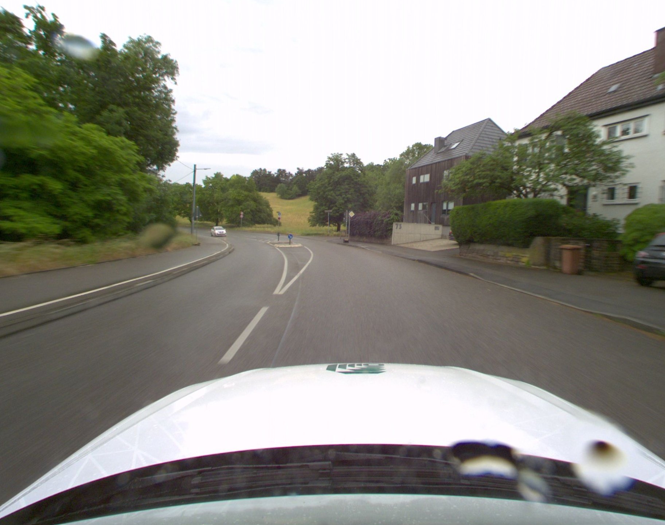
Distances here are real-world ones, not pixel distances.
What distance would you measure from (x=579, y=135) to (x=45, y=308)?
59.2 ft

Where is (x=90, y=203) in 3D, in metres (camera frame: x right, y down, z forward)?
(-9.53, -2.35, 14.38)

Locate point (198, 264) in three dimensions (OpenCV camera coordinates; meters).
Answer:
(-5.40, 0.03, 14.72)

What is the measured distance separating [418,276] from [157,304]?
7.69 metres

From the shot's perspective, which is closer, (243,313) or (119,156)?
(243,313)

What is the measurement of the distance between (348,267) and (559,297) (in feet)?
28.4

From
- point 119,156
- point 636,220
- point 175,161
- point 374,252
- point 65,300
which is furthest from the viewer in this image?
point 175,161

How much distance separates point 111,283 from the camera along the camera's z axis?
365 inches

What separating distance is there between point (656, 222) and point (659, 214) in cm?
36

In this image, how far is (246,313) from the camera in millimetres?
6773

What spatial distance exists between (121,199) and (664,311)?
56.4 feet

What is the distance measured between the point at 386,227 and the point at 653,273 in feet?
70.3

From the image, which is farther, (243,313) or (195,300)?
(195,300)

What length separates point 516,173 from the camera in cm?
1546

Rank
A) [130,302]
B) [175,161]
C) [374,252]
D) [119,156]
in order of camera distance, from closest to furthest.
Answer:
[130,302]
[119,156]
[374,252]
[175,161]

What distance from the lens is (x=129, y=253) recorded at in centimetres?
1568

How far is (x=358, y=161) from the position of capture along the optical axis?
56899 millimetres

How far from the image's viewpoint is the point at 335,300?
790 cm

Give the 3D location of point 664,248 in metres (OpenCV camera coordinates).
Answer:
(7.99, -0.33, 8.07)

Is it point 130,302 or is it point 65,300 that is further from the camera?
point 130,302

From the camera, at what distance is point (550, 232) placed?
12328 millimetres

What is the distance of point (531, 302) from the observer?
7.26m

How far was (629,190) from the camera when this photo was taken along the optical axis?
14.6 meters
